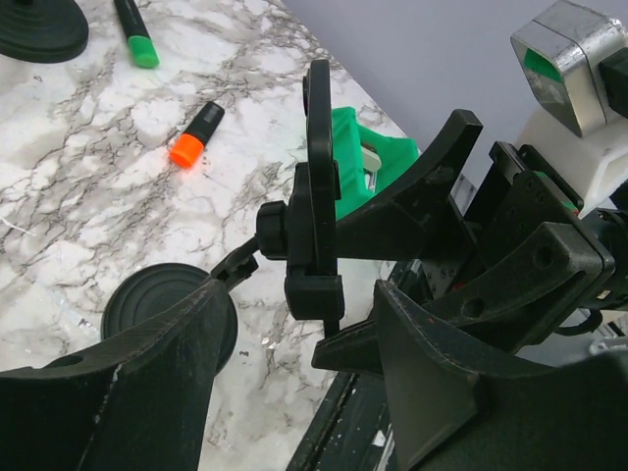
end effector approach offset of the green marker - 37 cm.
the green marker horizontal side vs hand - Left.
